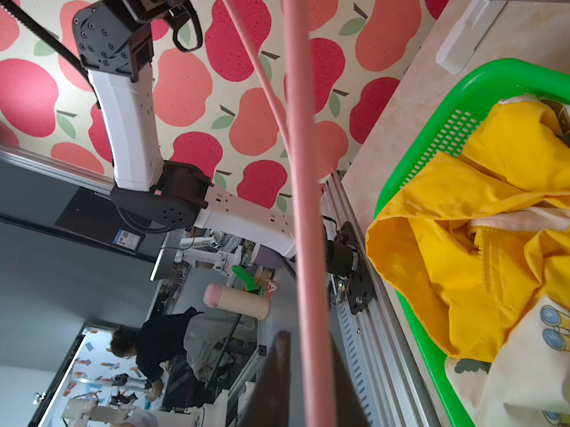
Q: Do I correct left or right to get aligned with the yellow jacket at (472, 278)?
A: right
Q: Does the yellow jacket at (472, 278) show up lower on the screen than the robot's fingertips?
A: no
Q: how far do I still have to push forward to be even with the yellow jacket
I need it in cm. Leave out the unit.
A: 16.4
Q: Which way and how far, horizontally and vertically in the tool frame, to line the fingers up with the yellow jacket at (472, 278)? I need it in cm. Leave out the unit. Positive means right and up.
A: [17.4, -12.8]
